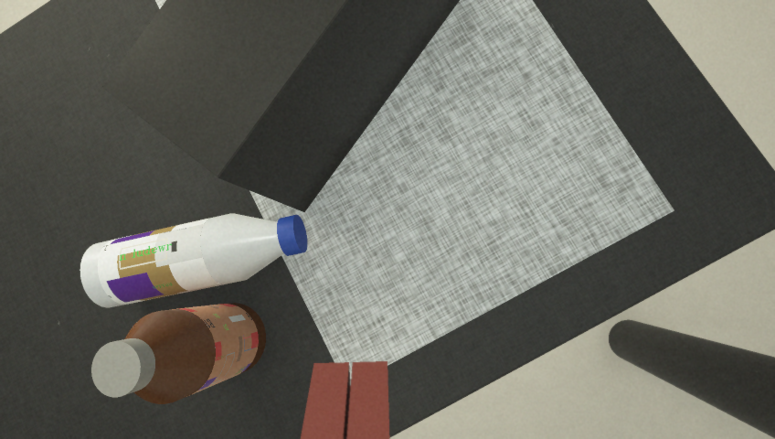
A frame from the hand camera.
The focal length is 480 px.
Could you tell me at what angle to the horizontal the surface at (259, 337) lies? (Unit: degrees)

90 degrees

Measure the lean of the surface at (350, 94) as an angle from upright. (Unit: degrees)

0 degrees

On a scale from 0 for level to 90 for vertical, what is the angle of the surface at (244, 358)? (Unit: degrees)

90 degrees

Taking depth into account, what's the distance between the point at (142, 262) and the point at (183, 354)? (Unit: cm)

10 centimetres

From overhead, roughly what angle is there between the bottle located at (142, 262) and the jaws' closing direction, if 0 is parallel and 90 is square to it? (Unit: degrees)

9 degrees

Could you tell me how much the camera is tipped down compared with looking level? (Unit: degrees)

79 degrees

